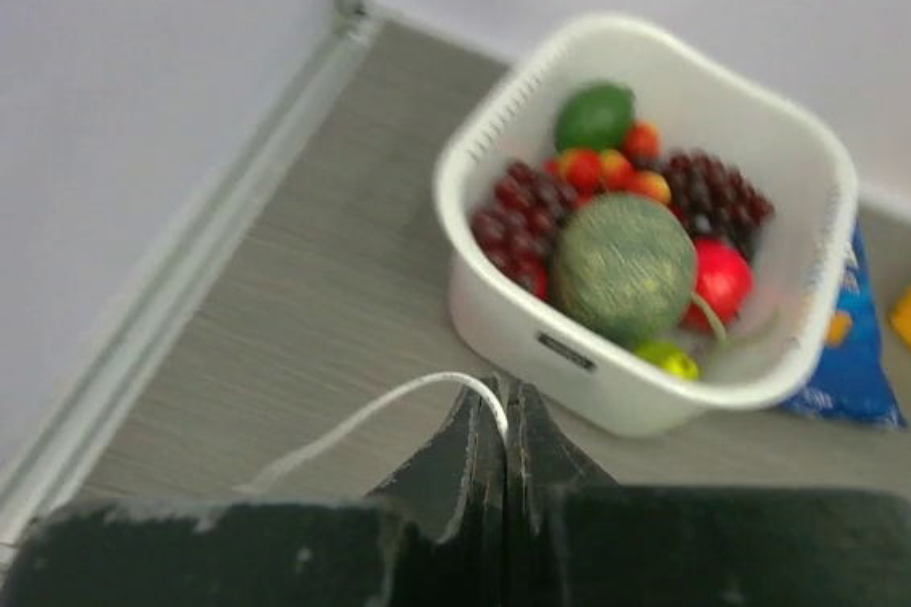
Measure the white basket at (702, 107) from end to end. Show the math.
Actual span ≈ 29.2 cm
Edge pixels: (457, 130), (823, 336)
Apparent span = √((823 - 457)² + (336 - 130)²) = 420 px
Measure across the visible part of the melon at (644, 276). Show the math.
Actual span ≈ 11.1 cm
Edge pixels: (561, 235), (689, 299)
Apparent span = √((689 - 561)² + (299 - 235)²) = 143 px
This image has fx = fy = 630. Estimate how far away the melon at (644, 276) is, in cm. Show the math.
Distance from the camera = focal length · actual span / apparent span = 630 · 11.1 / 143 = 48.9 cm
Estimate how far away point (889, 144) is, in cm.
72.6
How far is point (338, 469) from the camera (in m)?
0.458
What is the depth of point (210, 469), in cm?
43.7
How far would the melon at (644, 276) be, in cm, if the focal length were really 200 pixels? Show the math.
Distance from the camera = focal length · actual span / apparent span = 200 · 11.1 / 143 = 15.5 cm
